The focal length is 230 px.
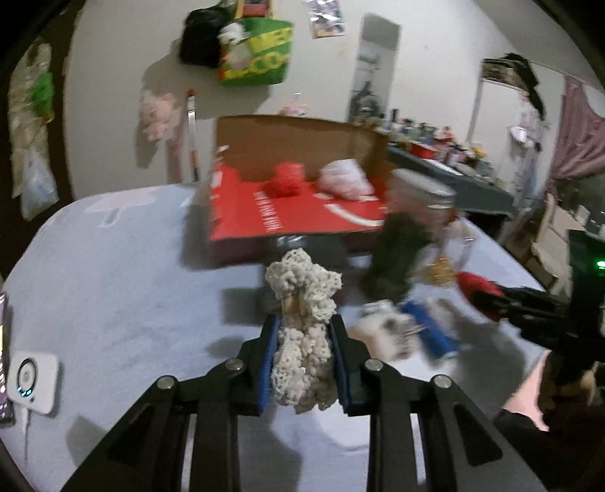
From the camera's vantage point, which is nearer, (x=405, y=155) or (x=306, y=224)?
(x=306, y=224)

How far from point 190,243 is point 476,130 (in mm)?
2346

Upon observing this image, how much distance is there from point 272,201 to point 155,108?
39.97 inches

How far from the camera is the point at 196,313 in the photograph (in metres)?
0.185

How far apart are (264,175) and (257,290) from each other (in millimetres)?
303

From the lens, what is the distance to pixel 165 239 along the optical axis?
260 millimetres

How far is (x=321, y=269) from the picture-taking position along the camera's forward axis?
119mm

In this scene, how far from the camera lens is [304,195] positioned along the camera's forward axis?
407 millimetres

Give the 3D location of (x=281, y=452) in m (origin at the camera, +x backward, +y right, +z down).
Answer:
(-0.110, -0.013, 0.119)

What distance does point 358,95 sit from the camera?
44.20 inches

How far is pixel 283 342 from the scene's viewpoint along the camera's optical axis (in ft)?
0.346

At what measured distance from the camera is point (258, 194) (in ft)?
1.283

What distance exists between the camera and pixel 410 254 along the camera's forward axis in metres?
0.186

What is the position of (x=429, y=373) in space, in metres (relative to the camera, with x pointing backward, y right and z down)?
(-0.163, 0.110, 0.096)

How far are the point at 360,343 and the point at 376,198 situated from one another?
1.390 ft

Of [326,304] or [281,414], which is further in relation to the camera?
[281,414]

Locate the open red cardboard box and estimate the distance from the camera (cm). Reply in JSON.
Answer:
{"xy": [295, 220], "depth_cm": 32.8}

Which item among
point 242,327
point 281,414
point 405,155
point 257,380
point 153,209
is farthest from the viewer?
point 405,155
